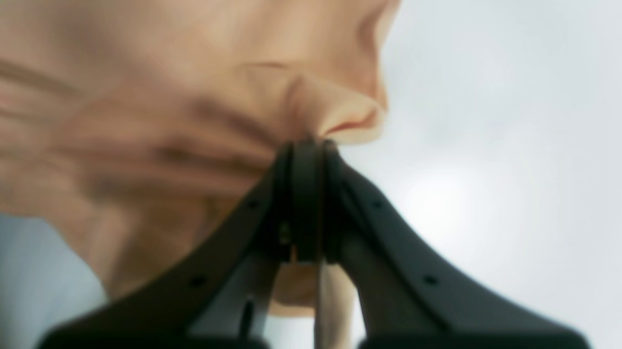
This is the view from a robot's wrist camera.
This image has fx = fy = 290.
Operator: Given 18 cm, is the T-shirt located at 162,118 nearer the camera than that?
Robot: Yes
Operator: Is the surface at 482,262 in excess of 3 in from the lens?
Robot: Yes
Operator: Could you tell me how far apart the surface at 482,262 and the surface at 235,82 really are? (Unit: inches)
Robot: Approximately 7 in
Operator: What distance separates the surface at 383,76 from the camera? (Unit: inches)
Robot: Approximately 6 in
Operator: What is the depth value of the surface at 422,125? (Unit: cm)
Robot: Approximately 17 cm
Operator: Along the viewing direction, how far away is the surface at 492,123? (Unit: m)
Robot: Approximately 0.17 m
